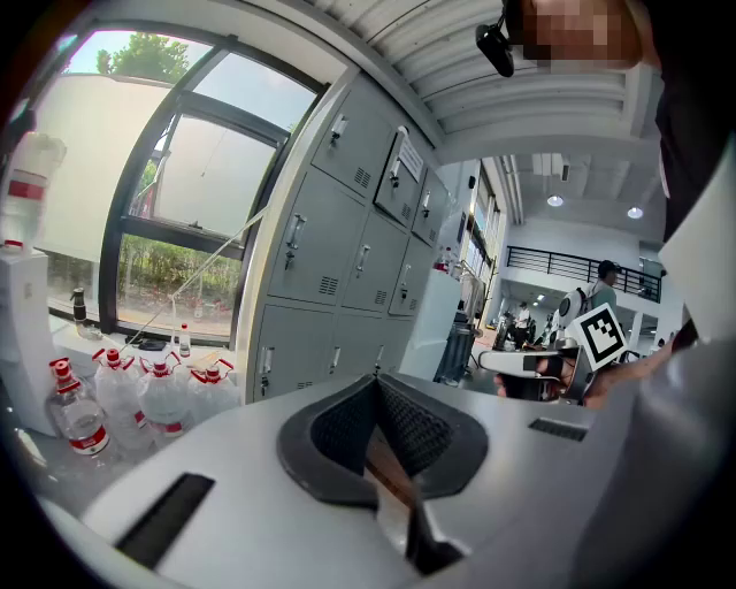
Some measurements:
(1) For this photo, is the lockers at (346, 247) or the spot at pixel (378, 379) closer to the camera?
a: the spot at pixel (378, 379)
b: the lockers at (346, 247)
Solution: a
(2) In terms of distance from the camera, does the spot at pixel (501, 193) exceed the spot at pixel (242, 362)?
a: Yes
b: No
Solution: a
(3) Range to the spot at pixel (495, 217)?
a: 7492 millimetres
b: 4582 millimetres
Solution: b
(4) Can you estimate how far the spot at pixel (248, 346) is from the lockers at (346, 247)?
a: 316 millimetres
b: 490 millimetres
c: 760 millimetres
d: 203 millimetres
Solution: b
